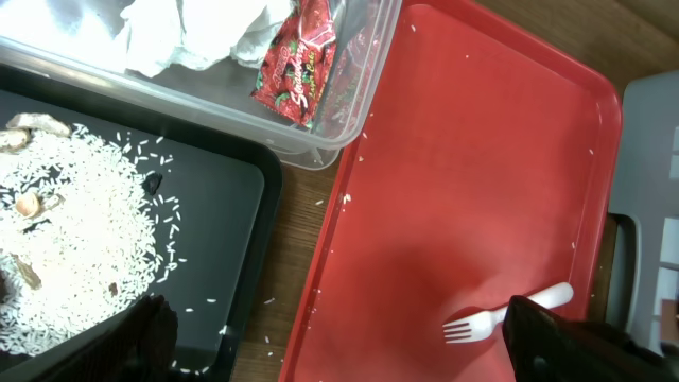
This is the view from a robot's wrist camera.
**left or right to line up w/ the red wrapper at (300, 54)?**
left

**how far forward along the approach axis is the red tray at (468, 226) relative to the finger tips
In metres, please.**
0.213 m

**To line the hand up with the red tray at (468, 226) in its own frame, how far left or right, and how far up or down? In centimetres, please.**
right by 12.3 cm, down by 10.3 cm

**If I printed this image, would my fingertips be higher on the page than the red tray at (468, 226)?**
no

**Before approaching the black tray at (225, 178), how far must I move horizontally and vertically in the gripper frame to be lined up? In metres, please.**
left by 0.089 m, down by 0.036 m

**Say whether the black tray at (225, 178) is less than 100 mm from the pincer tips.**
no

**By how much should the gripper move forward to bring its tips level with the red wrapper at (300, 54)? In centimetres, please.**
22.3 cm

